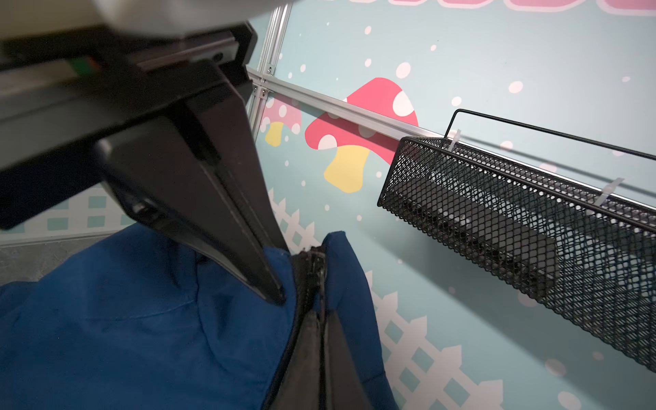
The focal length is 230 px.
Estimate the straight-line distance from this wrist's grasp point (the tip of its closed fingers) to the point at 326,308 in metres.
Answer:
0.010

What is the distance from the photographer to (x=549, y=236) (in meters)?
0.193

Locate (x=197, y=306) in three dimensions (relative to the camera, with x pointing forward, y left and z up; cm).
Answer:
(13.6, 7.4, -6.0)

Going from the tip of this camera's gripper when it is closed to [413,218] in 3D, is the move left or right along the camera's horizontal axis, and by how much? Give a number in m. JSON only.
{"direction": "right", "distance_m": 0.103}

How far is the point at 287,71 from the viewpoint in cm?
63.2

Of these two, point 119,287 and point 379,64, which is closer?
point 119,287

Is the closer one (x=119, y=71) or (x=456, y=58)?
(x=119, y=71)

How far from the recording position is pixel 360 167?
503 millimetres

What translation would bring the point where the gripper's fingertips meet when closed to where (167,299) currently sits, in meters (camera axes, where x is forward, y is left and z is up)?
(0.037, 0.090, -0.003)

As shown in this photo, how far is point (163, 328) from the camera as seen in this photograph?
0.127 m

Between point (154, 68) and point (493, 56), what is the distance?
46.0cm

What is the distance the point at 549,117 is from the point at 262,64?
2.089 feet

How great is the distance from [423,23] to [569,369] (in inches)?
21.39

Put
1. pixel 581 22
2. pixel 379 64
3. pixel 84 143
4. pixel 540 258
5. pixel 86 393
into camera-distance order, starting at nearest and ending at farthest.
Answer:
1. pixel 84 143
2. pixel 86 393
3. pixel 540 258
4. pixel 581 22
5. pixel 379 64

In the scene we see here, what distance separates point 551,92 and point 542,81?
2.0 cm

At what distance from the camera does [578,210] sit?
172mm

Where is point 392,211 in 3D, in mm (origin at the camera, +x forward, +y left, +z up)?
(277, -84, -14)

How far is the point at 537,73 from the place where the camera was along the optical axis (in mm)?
326

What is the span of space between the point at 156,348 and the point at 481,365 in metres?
0.456

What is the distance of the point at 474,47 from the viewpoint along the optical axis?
0.372 m

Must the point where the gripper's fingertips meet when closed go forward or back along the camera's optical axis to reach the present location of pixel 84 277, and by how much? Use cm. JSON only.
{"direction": "forward", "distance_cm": 2.4}

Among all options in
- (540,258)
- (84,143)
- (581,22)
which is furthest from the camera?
(581,22)

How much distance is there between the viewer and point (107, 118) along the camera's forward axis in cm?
6.1

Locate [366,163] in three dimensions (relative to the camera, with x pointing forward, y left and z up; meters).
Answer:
(0.495, -0.095, 0.071)

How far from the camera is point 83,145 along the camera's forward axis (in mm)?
61

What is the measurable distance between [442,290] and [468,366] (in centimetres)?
11.4

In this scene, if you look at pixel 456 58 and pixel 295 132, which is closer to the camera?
pixel 456 58
